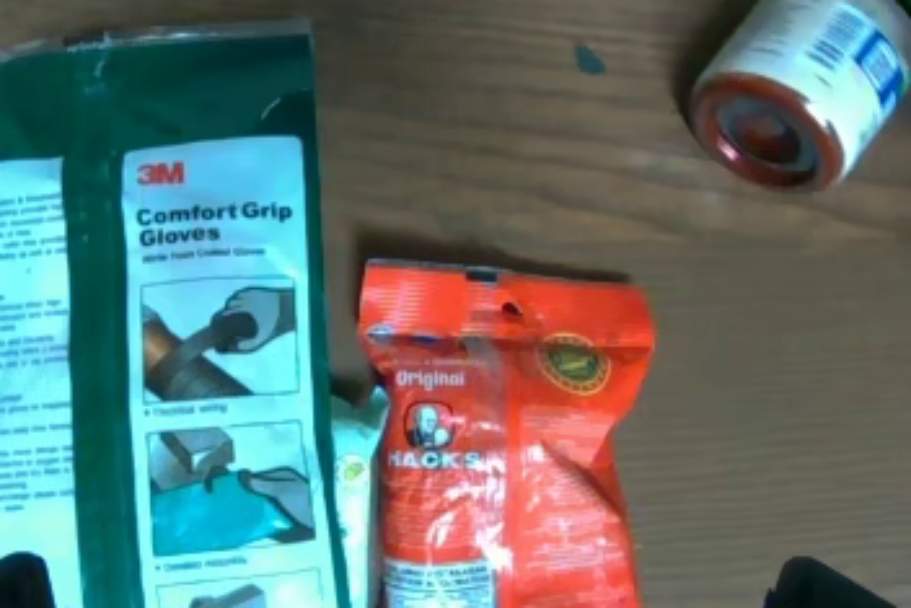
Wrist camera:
Were the green packet at (205, 358) swapped with the red snack packet at (505, 485), would the green packet at (205, 358) move toward the right side of the frame?
Answer: Yes
Filling the blank in 'the green packet at (205, 358) is to the ___ of the red snack packet at (505, 485)', which word makes it false, left or right?
Answer: Right
